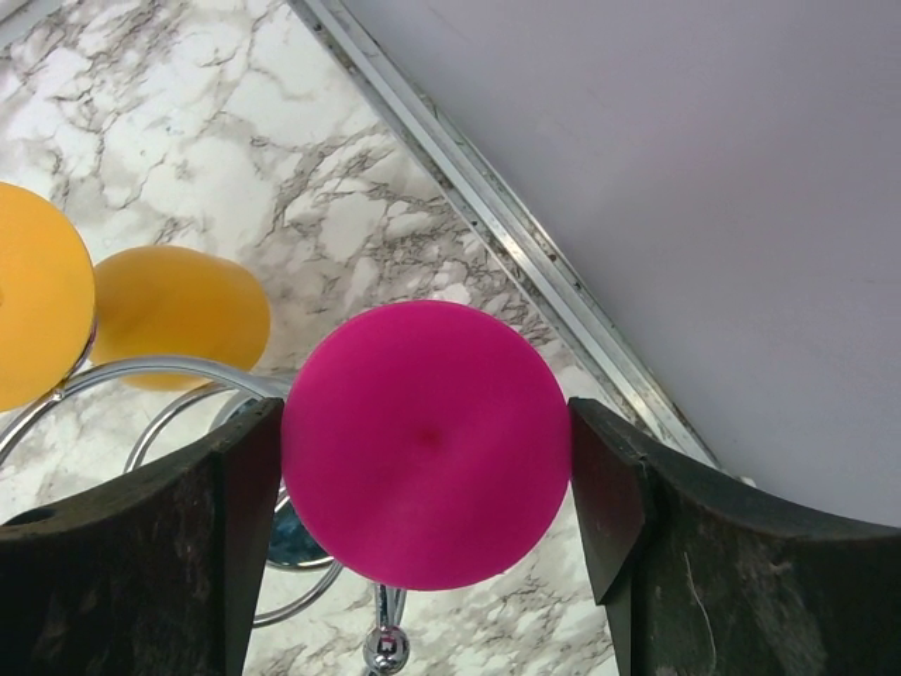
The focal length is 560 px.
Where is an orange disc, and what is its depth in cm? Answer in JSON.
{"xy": [45, 261], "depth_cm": 17.5}
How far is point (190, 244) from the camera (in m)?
0.41
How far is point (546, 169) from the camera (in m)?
0.38
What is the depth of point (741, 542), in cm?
5.8
